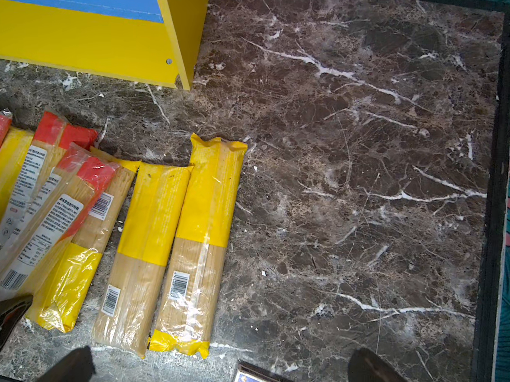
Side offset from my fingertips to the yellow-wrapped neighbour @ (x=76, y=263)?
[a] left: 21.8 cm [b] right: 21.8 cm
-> [a]
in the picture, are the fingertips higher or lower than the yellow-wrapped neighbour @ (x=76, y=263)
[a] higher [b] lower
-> [b]
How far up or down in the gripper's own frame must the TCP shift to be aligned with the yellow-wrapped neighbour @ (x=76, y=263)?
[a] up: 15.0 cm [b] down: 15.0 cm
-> [b]
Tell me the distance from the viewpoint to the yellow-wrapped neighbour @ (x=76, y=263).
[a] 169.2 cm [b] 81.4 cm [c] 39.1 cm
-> [c]
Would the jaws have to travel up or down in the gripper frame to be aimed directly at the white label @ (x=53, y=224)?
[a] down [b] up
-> [a]
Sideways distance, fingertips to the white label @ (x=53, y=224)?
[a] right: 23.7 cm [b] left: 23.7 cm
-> [b]
